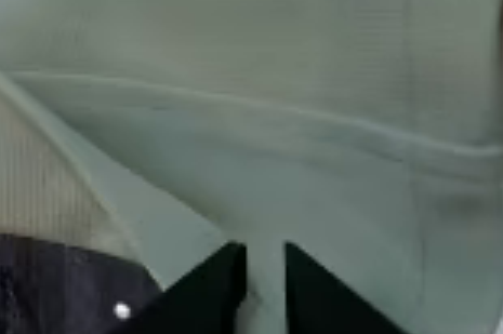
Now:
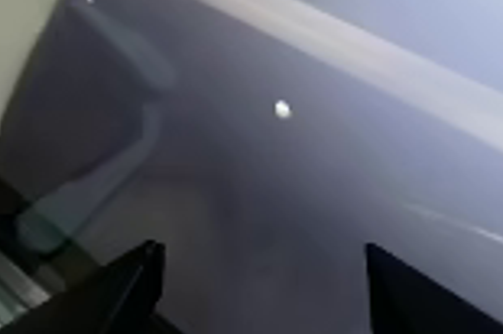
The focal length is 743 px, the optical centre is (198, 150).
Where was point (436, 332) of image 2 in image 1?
on the gripper
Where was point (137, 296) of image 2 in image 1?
on the gripper
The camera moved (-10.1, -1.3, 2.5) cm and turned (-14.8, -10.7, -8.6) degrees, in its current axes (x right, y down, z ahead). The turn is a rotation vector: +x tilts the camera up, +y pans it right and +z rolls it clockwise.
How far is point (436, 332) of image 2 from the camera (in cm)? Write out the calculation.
Same point in image 1: it moves with the camera, so can't triangulate
Estimated depth: about 12.1 cm
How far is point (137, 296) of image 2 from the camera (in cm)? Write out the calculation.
Same point in image 1: it moves with the camera, so can't triangulate
Estimated depth: about 14.7 cm
